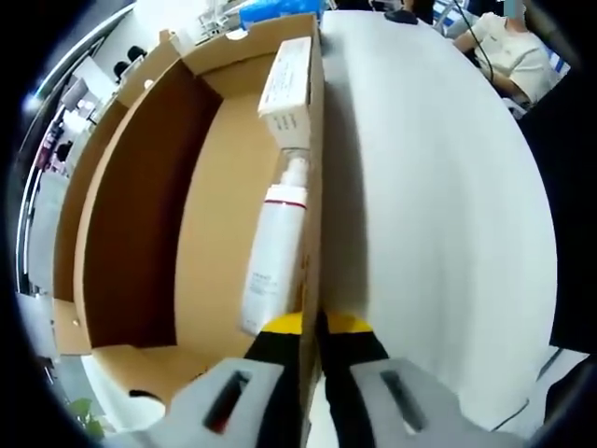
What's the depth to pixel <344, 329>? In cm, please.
About 8.2 centimeters.
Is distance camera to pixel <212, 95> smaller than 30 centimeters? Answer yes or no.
Yes.
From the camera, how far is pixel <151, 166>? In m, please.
About 0.138 meters.
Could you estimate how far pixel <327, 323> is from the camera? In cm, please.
About 8.9 centimeters.
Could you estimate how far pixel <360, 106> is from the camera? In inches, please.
About 6.7 inches.
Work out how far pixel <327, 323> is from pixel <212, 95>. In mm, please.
About 268 millimeters.
